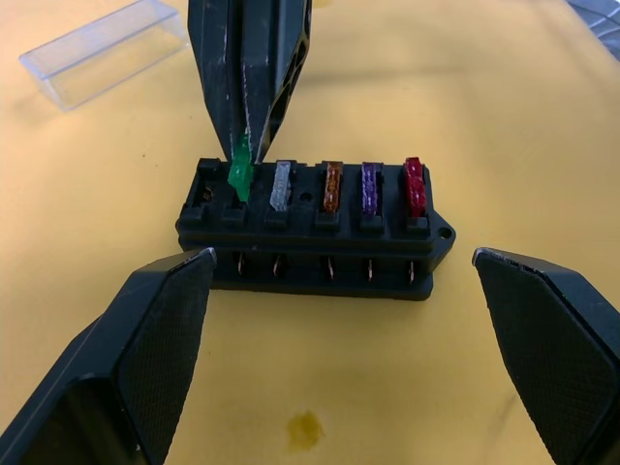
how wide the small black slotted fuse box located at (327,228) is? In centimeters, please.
4.8
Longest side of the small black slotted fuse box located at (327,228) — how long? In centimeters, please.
10.3
